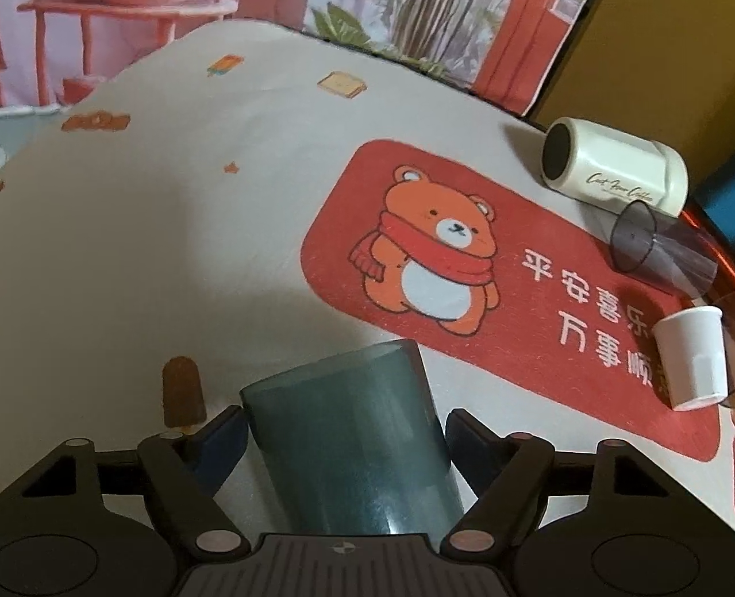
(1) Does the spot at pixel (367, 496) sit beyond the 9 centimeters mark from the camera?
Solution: yes
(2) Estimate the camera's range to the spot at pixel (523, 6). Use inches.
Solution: about 18.9 inches
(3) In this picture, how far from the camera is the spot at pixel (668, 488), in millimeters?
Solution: about 68 millimeters
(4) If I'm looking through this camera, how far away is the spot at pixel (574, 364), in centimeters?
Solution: about 26.0 centimeters
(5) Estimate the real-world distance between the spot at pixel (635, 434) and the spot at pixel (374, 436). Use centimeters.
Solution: about 22.4 centimeters
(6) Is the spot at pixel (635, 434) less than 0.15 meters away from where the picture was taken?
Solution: no
